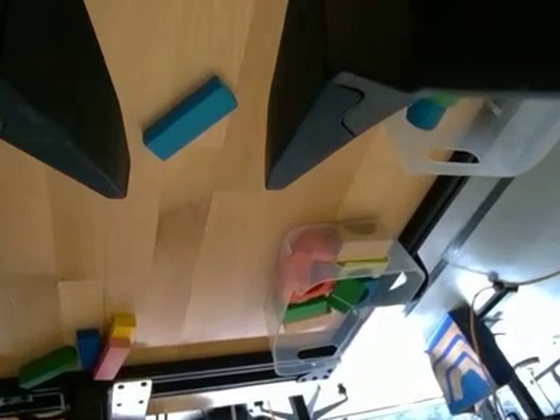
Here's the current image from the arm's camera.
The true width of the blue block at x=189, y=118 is 29 mm.
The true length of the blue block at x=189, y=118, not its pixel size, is 79 mm.
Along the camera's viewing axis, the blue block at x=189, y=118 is 352 mm out.
